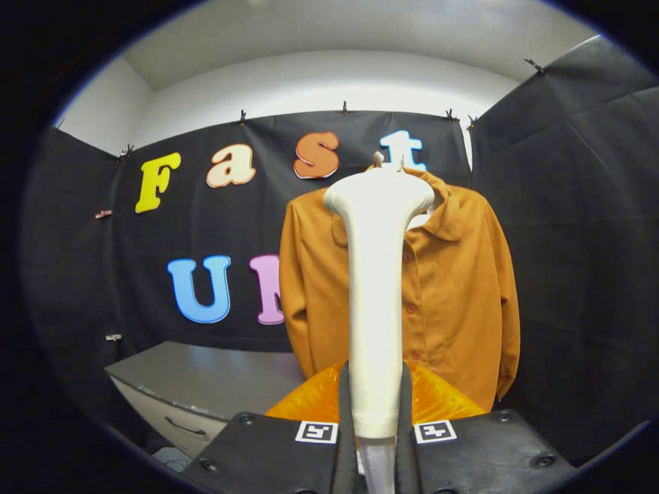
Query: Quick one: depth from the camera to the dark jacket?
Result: I don't see a dark jacket.
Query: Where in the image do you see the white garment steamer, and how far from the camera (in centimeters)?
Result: (375, 290), 12.5 cm
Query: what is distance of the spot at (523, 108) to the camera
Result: 59.3 cm
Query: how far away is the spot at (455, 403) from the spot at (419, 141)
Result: 122.7 cm
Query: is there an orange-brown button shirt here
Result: yes
